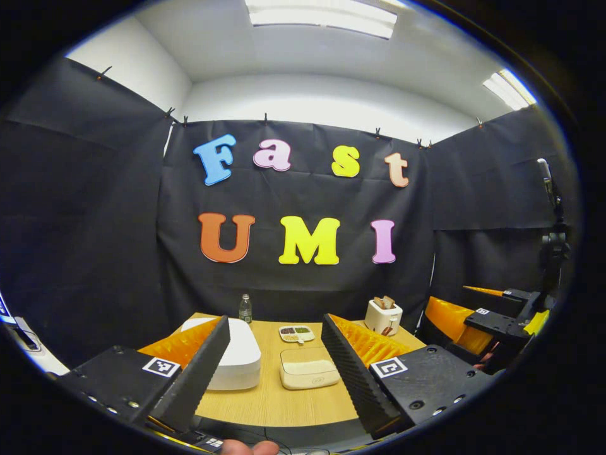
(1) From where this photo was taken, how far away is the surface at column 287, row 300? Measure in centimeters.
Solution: About 102.3 cm
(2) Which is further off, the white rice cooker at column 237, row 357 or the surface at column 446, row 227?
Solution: The surface at column 446, row 227
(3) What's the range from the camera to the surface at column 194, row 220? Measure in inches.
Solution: About 38.9 in
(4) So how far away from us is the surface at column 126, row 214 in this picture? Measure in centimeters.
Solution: About 68.9 cm
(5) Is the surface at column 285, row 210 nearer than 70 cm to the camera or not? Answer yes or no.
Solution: No
